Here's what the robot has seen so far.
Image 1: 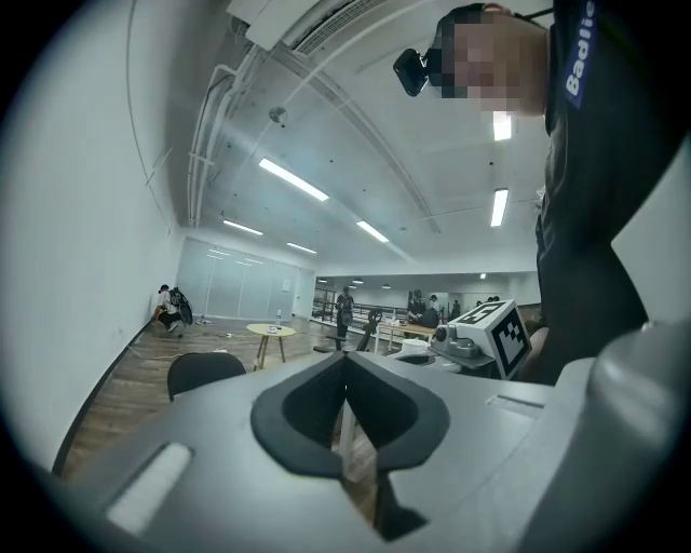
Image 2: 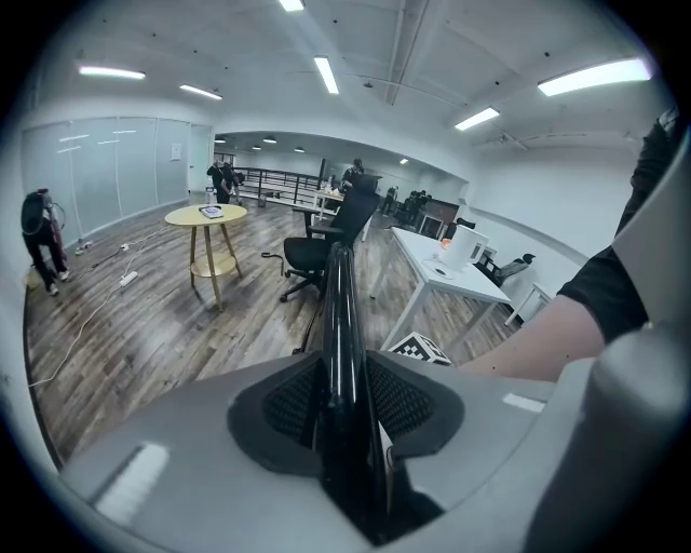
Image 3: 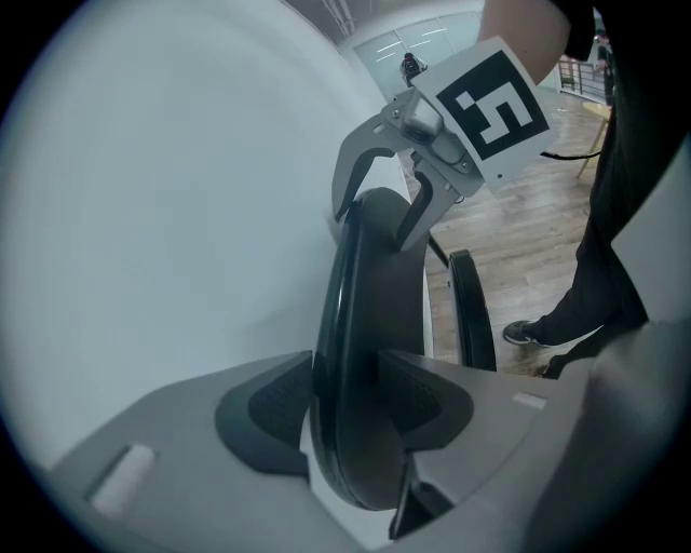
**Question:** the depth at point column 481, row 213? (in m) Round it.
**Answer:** 1.0

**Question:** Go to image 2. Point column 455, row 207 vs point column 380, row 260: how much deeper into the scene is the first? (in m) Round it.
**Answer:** 1.8

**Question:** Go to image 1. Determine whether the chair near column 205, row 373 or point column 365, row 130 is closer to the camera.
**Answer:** chair near column 205, row 373

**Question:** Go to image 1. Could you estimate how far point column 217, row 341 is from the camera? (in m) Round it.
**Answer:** 2.6

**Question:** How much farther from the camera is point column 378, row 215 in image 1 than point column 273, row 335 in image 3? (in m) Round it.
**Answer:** 4.2

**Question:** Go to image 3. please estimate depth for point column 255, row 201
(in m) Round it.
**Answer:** 0.1

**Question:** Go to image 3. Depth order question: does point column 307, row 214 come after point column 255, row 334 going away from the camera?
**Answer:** yes

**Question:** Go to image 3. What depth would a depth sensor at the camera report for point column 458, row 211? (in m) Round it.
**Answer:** 1.1

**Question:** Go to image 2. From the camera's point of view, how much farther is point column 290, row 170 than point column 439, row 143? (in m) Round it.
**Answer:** 1.4

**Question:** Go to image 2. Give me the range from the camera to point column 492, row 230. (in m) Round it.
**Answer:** 2.9

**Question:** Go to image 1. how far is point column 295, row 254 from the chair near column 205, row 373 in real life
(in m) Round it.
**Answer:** 6.3

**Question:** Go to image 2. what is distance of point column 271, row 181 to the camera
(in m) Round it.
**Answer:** 4.6

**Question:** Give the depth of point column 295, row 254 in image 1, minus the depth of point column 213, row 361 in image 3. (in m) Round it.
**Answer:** 6.6

